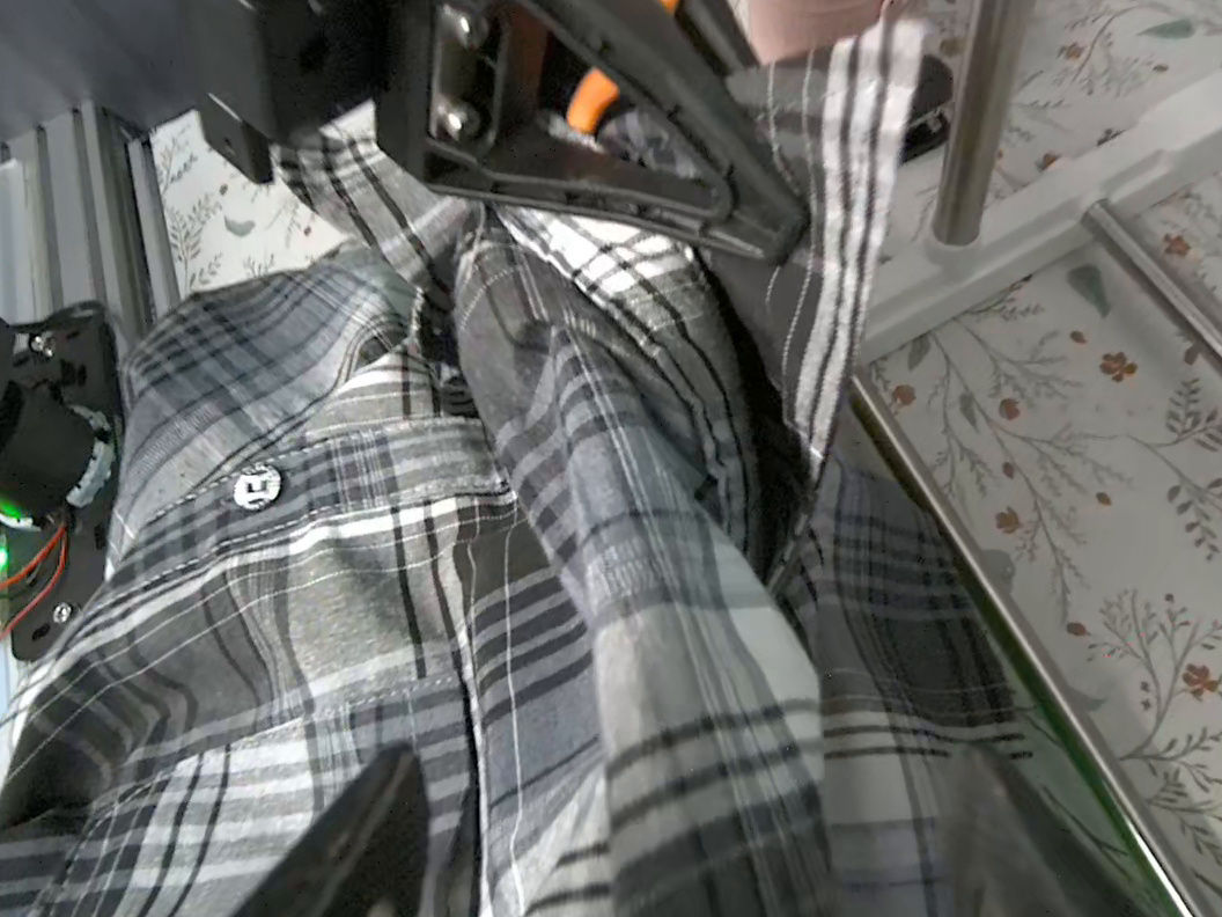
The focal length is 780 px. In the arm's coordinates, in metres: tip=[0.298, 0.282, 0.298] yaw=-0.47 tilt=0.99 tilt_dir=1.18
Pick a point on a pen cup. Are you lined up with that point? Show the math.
Pen cup: pixel (804, 16)
Going straight down, the gripper lands at: (702, 793)
Error right in the picture ~ 0.033 m
Error up in the picture ~ 0.341 m
Picture right, in the arm's axes = (cos(yaw), sin(yaw)) = (cos(-0.47), sin(-0.47)) = (0.892, -0.453)
Picture up, in the arm's axes = (-sin(yaw), cos(yaw)) = (0.453, 0.892)
Move = error right * picture right + error up * picture up = 0.033 * (0.892, -0.453) + 0.341 * (0.453, 0.892) = (0.184, 0.289) m
Target = tip + move = (0.298, 0.282) + (0.184, 0.289) = (0.482, 0.571) m
Length of the move = sqrt(0.184**2 + 0.289**2) = 0.343 m
Lined up (within 0.02 m)? 0.343 >= 0.02, so no
